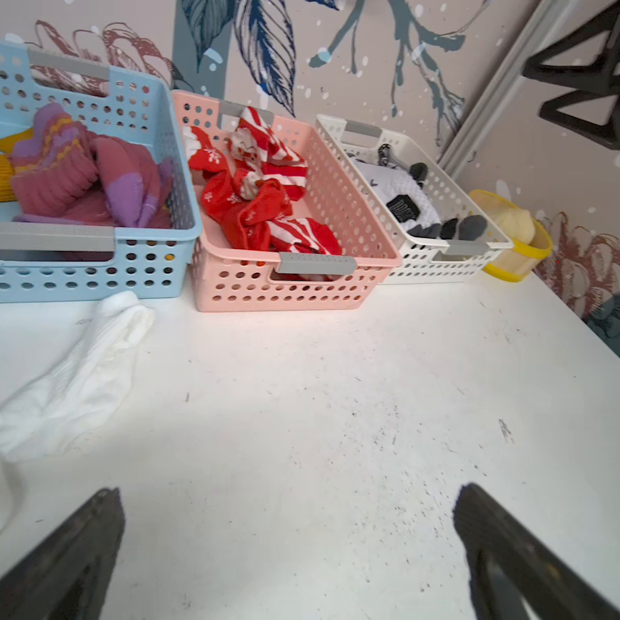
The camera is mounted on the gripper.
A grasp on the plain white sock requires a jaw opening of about 54 mm.
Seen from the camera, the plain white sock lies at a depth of 238 mm.
